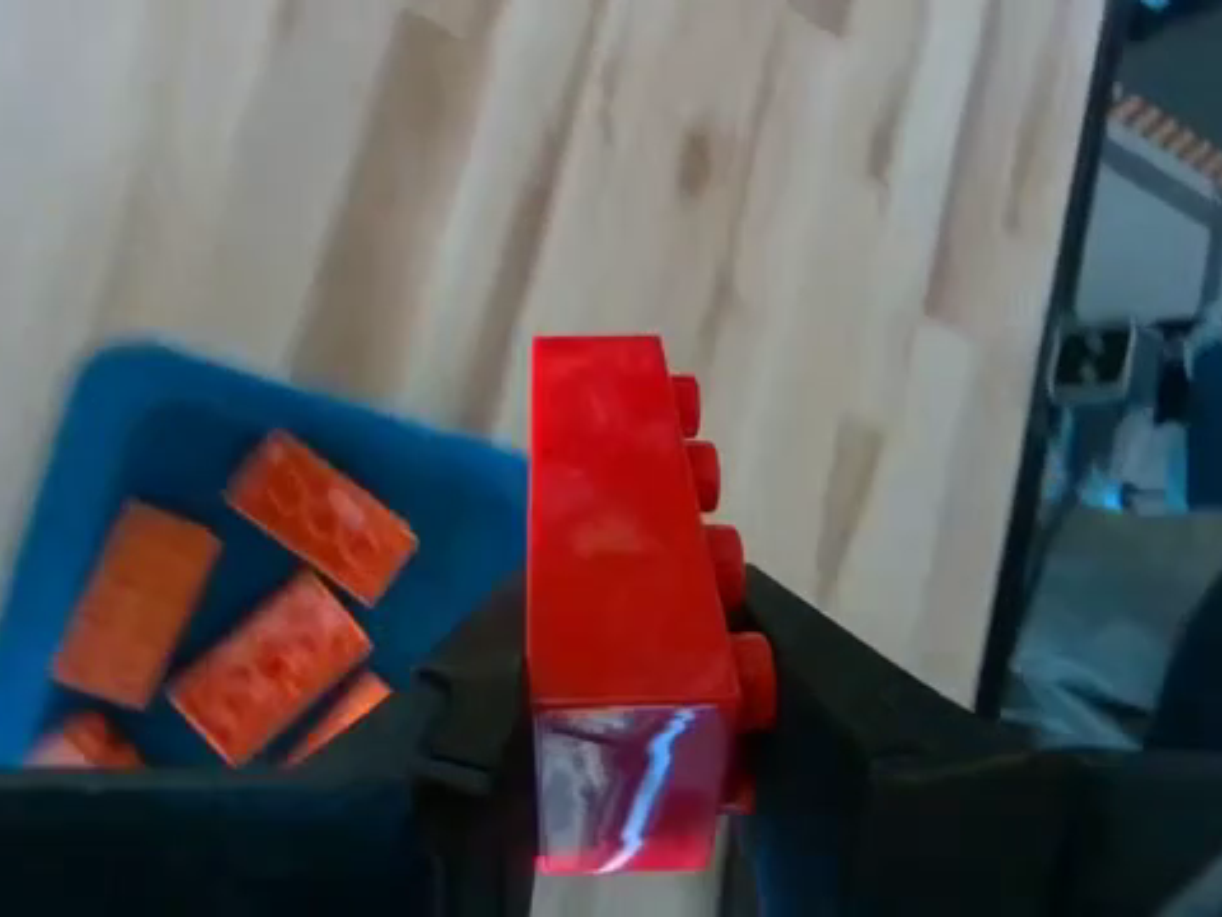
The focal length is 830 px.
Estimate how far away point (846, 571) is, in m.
0.42
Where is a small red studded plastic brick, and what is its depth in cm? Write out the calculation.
Location: (266, 673)
Opposite edges: (200, 730), (342, 606)
Size in pixels = sqrt((342 - 200)^2 + (730 - 606)^2) = 189 px
Real size ≈ 6.4 cm
Distance = focal length * real size / size in pixels = 830 * 6.4 / 189 = 28.1 cm
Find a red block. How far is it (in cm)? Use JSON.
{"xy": [640, 704], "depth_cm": 7.6}
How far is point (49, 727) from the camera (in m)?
0.28
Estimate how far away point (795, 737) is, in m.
0.08
